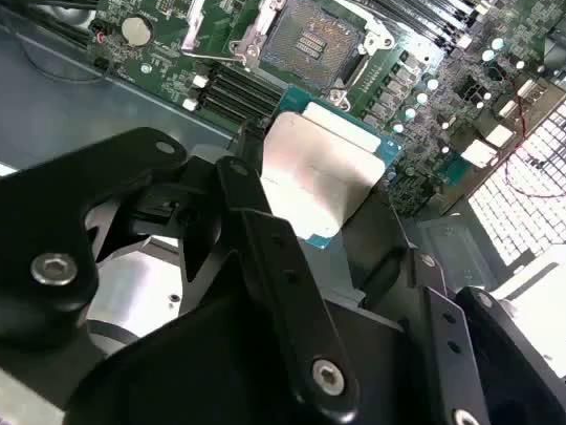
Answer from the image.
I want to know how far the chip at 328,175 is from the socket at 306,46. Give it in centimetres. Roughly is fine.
Around 18 cm.

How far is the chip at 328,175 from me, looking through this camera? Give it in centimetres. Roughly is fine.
Around 15 cm.

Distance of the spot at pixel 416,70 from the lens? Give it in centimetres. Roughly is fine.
Around 30 cm.

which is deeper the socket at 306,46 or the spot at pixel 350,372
The socket at 306,46.

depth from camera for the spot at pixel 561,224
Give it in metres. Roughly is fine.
Around 0.25 m.

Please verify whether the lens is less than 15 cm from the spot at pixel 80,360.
Yes.

